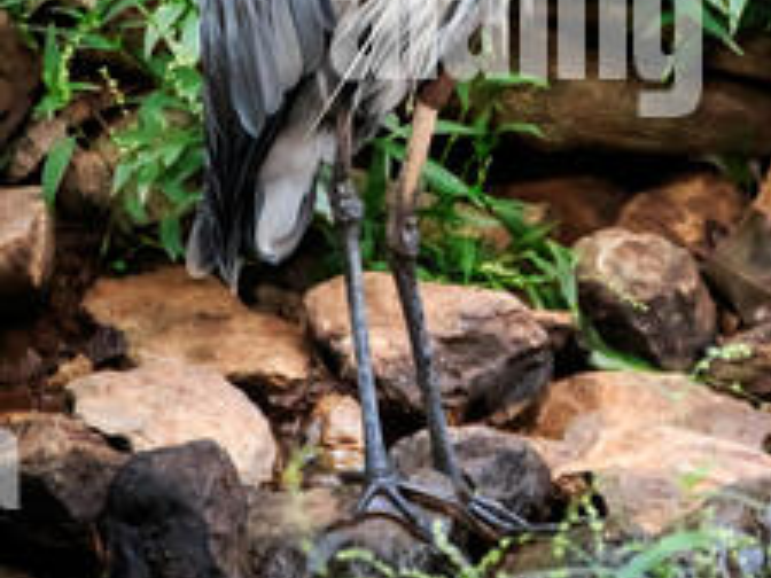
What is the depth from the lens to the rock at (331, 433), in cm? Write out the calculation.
Opposite edges: (334, 392), (334, 472)
Physical size across the view ≈ 14.2 cm
Apparent size = 472 - 392 = 80 px
Focal length ≈ 4600 px
Distance from the camera = focal length * physical size / apparent size = 4600 * 14.2 / 80 = 816.5 cm
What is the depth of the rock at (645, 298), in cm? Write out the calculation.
Opposite edges: (651, 232), (652, 367)
Physical size across the view ≈ 25.6 cm
Apparent size = sqrt((652 - 651)^2 + (367 - 232)^2) = 135 px
Distance from the camera = focal length * physical size / apparent size = 4600 * 25.6 / 135 = 872.3 cm
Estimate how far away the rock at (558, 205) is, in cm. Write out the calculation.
Opposite edges: (505, 196), (611, 182)
Physical size across the view ≈ 21.8 cm
Apparent size = sqrt((611 - 505)^2 + (196 - 182)^2) = 107 px
Distance from the camera = focal length * physical size / apparent size = 4600 * 21.8 / 107 = 937.2 cm
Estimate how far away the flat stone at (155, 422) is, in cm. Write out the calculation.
Opposite edges: (68, 384), (277, 452)
Physical size across the view ≈ 36.9 cm
Apparent size = sqrt((277 - 68)^2 + (452 - 384)^2) = 220 px
Distance from the camera = focal length * physical size / apparent size = 4600 * 36.9 / 220 = 771.5 cm
